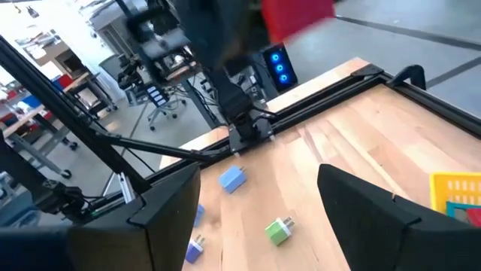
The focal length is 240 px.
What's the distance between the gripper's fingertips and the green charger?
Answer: 33.7 cm
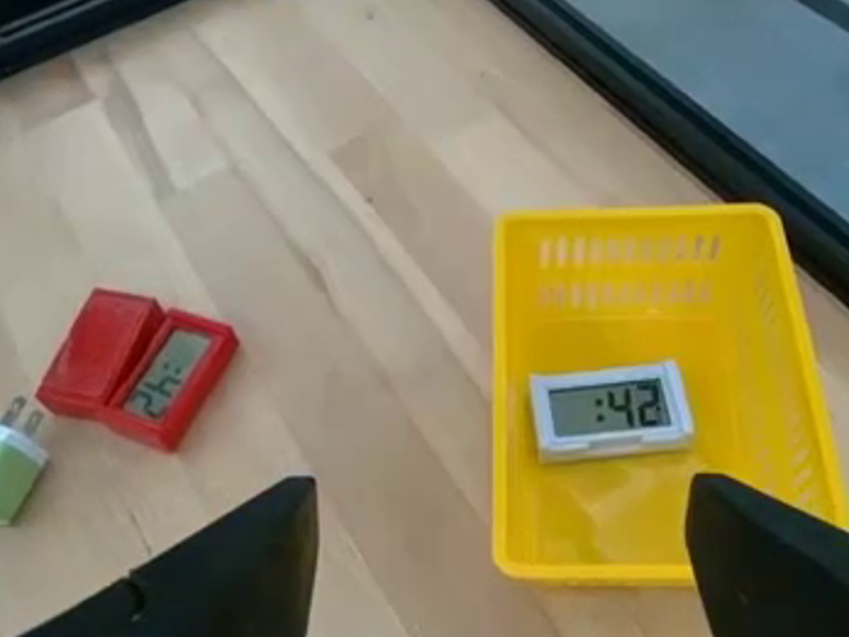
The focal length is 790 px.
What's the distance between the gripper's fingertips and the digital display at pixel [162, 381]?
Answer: 27.9 cm
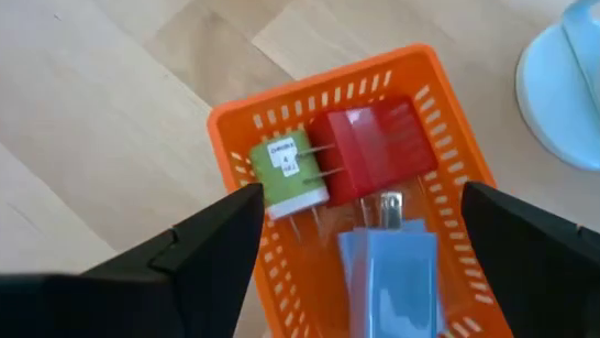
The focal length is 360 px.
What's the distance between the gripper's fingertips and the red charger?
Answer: 7.3 cm
